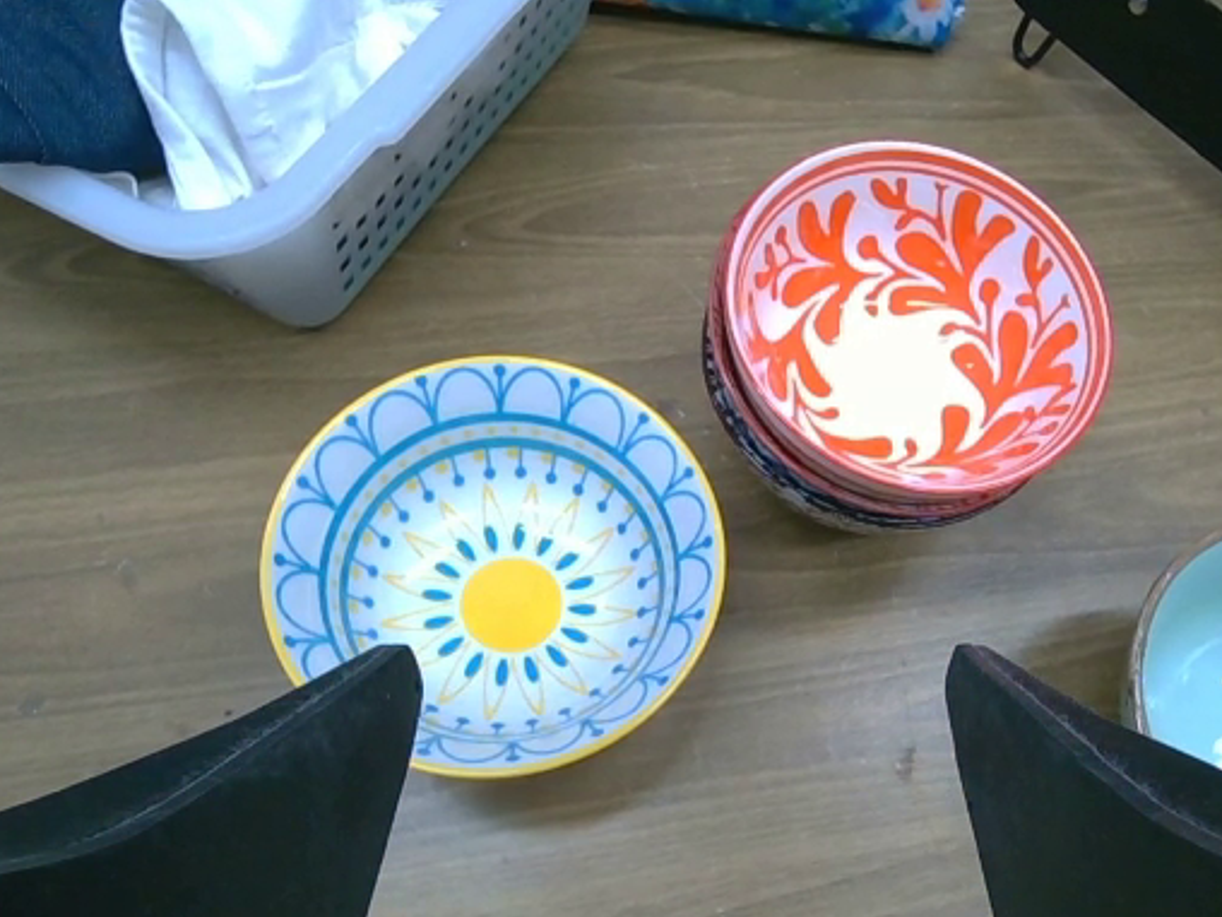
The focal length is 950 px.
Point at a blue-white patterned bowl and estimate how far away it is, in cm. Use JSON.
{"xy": [499, 516], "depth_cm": 30.2}
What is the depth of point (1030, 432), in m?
0.280
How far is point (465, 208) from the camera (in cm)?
37.5
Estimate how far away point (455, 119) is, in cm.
33.2
